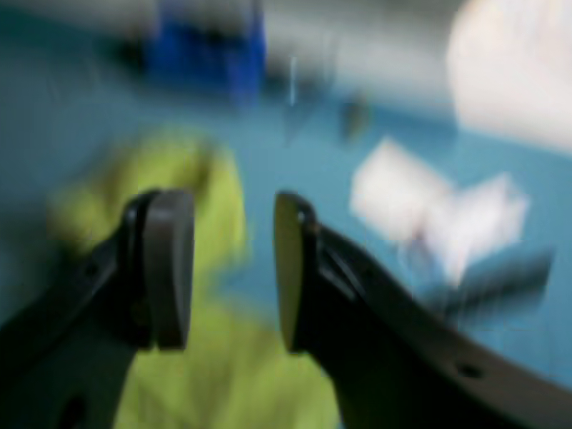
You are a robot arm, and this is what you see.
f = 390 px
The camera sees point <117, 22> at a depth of 40.6 centimetres.
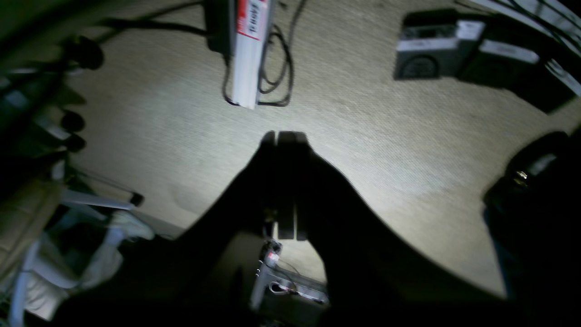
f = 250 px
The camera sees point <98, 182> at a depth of 136.8 centimetres.
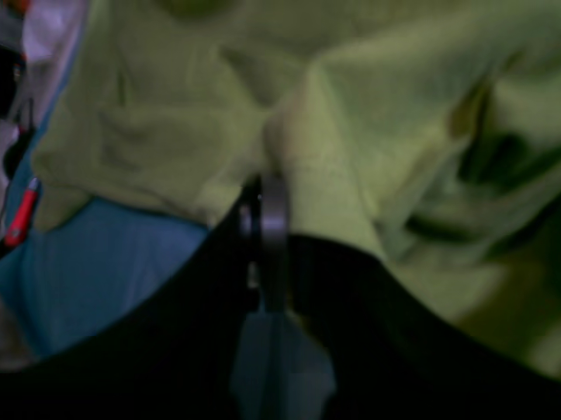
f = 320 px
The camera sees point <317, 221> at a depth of 8.7 centimetres.
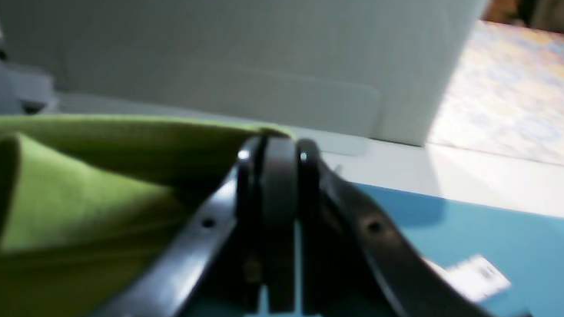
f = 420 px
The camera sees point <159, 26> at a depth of 65.4 centimetres.
